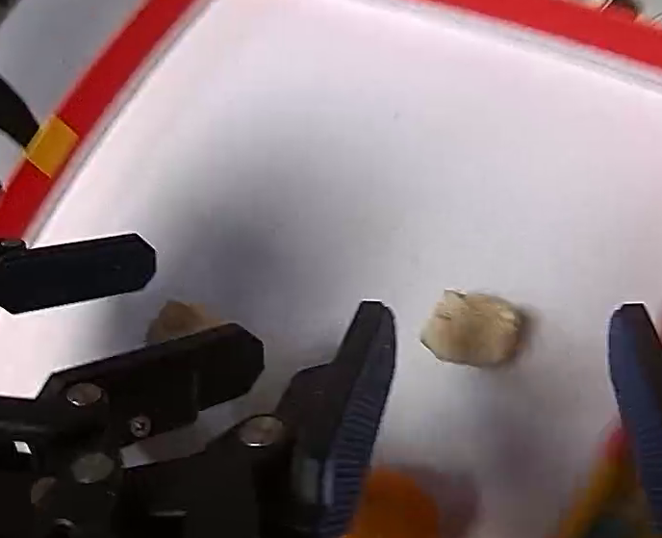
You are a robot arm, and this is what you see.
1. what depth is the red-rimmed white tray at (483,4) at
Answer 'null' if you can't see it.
19.5 cm
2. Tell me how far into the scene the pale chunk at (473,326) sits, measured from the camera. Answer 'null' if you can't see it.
15.3 cm
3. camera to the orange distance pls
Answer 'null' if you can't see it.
13.6 cm
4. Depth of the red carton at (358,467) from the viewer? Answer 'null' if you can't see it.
null
